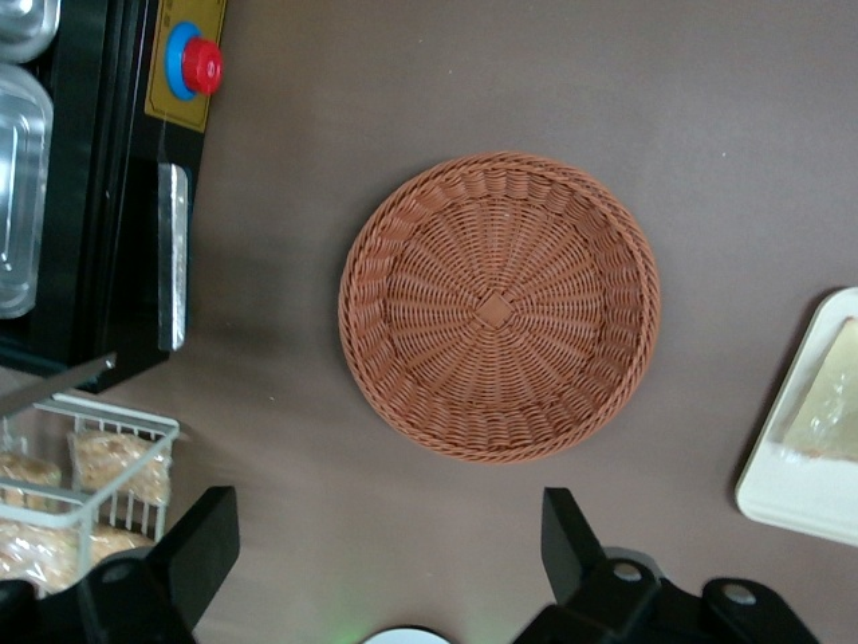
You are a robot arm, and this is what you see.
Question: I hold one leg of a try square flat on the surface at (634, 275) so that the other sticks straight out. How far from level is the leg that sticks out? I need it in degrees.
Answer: 27 degrees

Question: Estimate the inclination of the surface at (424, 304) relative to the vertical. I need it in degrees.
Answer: 88 degrees

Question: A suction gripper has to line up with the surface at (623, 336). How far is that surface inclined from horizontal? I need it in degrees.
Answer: 64 degrees

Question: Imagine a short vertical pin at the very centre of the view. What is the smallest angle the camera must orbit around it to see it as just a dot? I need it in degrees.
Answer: 14 degrees

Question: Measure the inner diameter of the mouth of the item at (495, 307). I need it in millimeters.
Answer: 277mm

